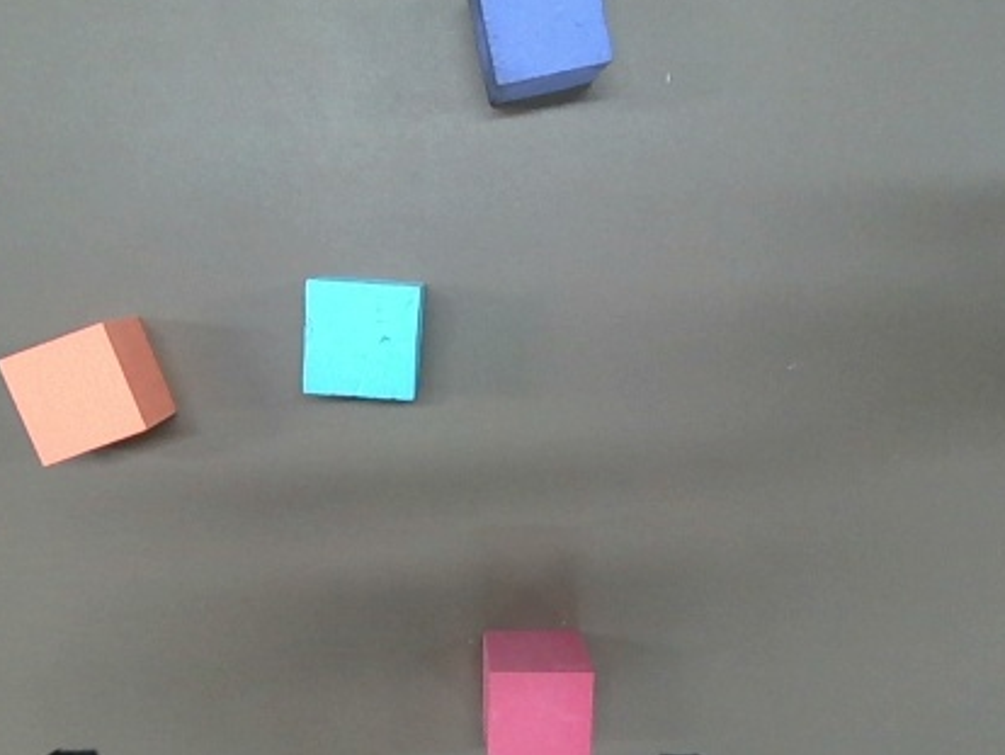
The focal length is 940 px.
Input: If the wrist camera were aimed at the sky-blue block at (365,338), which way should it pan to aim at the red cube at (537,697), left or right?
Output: right
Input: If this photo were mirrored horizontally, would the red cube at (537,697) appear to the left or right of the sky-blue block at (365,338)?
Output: left
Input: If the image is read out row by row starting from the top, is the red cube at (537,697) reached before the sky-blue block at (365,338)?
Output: no
